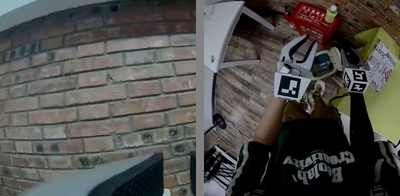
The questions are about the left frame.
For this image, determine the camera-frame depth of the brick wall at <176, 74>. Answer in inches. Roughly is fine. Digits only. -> 17
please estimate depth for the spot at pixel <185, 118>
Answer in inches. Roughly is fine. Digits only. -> 16
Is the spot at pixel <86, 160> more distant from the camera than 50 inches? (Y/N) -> N
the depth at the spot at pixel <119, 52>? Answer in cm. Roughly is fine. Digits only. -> 51
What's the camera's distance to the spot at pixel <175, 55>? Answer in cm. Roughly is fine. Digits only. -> 43
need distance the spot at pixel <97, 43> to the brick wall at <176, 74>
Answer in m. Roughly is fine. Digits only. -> 0.32
